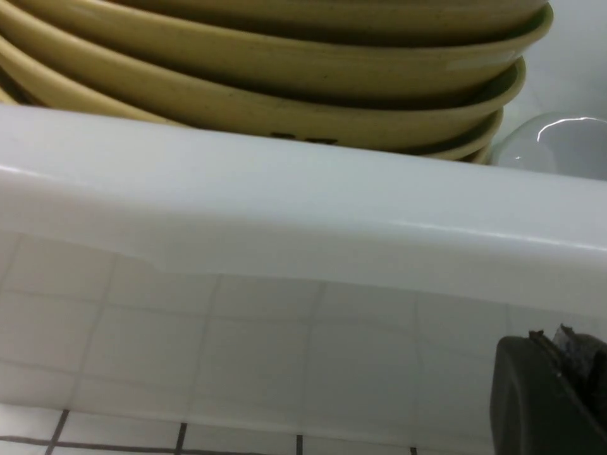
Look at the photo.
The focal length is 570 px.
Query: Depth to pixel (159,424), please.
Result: 21 centimetres.
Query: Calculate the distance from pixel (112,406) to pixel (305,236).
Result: 14 centimetres.
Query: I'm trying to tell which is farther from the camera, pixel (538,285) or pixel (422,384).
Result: Pixel (422,384).
